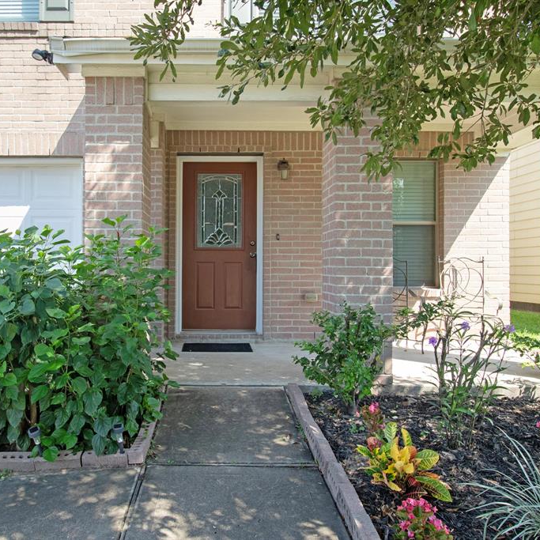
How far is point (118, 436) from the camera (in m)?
2.668
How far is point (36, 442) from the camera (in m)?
2.580
